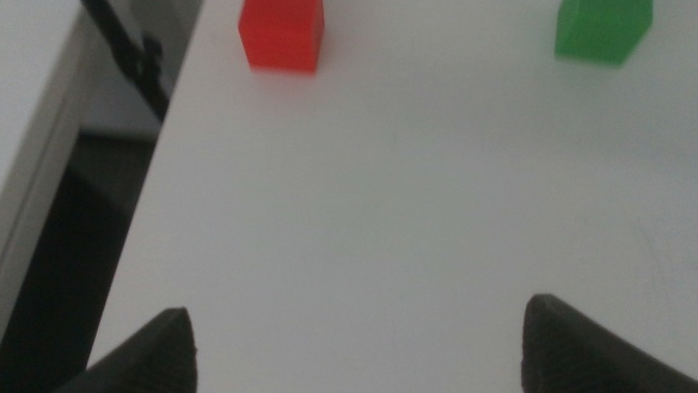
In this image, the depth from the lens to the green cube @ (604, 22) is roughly 38.5 centimeters.
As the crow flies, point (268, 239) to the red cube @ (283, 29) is 14.5 centimeters.
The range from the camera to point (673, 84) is 41.3 centimeters.
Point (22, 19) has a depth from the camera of 43.6 centimeters.
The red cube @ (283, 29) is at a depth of 37.3 centimeters.
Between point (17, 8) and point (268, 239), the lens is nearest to point (268, 239).
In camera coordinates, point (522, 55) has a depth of 42.7 centimeters.
